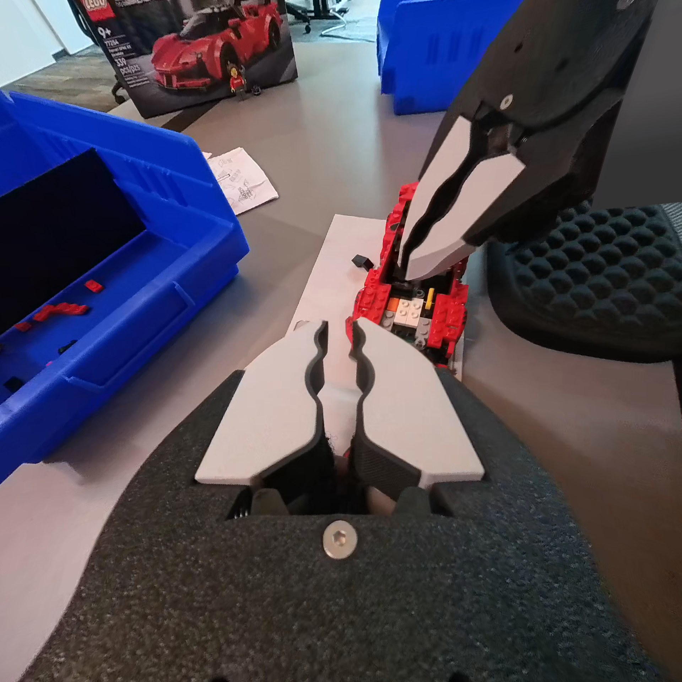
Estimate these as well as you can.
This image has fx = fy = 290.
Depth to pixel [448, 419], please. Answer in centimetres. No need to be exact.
8cm
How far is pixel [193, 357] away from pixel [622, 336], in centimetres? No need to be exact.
28cm
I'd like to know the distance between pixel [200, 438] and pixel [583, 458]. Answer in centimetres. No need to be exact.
19cm
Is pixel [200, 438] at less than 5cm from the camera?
no
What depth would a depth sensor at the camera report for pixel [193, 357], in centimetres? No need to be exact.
21cm
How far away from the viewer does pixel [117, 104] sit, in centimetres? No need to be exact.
240cm
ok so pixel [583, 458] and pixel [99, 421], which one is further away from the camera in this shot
pixel [99, 421]
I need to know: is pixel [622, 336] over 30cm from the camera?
no
